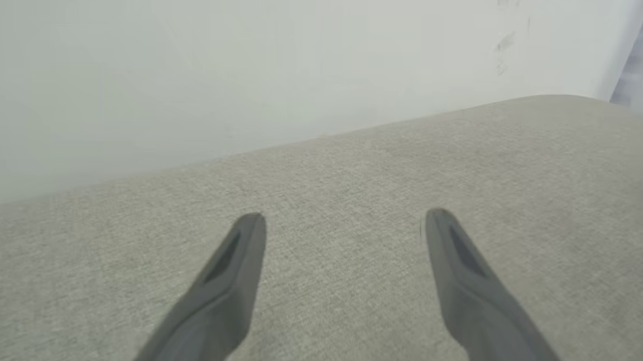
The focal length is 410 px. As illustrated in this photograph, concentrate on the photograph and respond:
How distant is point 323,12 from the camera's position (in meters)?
0.48

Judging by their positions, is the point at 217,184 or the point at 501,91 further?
the point at 501,91

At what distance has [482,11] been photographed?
0.60 metres

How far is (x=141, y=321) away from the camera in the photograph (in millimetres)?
163

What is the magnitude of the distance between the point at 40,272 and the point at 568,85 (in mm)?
932

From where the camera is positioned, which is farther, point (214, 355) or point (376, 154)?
point (376, 154)

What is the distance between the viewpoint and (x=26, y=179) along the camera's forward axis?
1.337ft

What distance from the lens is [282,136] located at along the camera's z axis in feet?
1.74

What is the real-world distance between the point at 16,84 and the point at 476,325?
16.95 inches

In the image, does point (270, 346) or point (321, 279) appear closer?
point (270, 346)

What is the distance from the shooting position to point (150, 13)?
0.40 meters

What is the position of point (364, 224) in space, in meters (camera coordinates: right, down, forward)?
(0.023, 0.023, 0.219)

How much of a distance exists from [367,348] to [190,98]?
0.37 m

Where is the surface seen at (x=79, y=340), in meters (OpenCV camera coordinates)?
(-0.089, 0.059, 0.156)

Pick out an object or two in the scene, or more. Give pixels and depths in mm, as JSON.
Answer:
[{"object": "white wall", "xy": [170, 34], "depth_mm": 413}]

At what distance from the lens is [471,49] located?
63.1cm

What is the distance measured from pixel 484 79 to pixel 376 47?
9.74 inches

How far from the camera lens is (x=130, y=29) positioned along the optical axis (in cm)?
39.6
